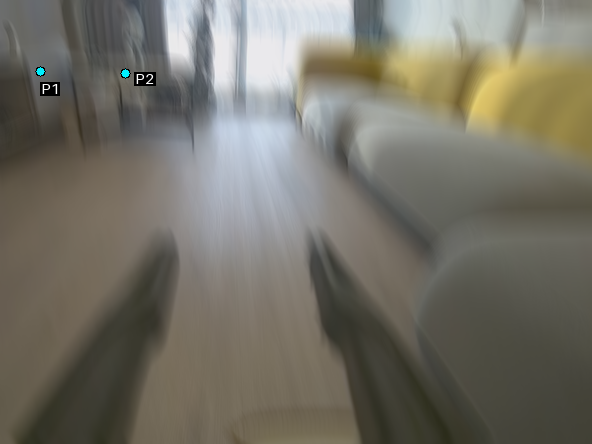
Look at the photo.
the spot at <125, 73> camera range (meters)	1.75
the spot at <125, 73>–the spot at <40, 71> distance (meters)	0.44
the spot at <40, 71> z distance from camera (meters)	1.58
